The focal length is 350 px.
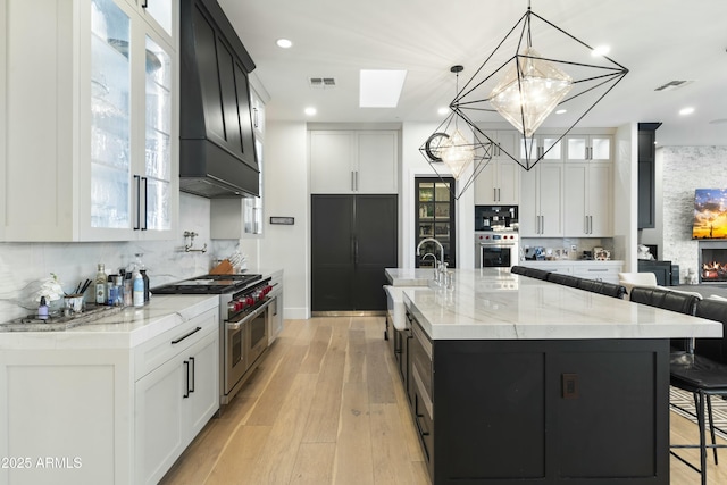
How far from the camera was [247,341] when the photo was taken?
2.91 meters

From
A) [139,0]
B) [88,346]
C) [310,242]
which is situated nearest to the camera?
[88,346]

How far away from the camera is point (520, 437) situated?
5.33 ft

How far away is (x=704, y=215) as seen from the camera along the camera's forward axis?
7133mm

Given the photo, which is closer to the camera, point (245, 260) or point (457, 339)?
point (457, 339)

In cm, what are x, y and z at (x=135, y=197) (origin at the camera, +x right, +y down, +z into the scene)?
(-126, -25, 196)

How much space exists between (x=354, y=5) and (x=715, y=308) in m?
3.08

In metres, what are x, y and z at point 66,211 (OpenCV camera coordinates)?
(-1.31, -0.14, 1.56)

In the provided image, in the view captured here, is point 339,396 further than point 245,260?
No

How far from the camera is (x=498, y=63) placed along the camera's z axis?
3.78 meters

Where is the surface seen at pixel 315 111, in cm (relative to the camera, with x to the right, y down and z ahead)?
(-70, -190, 515)

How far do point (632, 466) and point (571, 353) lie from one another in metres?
0.59

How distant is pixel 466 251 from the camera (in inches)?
217

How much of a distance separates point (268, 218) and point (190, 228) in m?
2.24

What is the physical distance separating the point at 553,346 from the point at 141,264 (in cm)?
253

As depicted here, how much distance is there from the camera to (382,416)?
2564mm

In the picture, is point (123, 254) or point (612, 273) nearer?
point (123, 254)

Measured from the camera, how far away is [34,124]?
1557 mm

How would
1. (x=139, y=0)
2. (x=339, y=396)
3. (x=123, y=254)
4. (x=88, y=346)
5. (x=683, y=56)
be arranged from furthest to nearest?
(x=683, y=56)
(x=339, y=396)
(x=123, y=254)
(x=139, y=0)
(x=88, y=346)

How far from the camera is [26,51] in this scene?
1.56 meters

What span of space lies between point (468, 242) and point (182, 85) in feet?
14.3

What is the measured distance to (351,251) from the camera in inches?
225

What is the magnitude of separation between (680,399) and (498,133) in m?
4.24
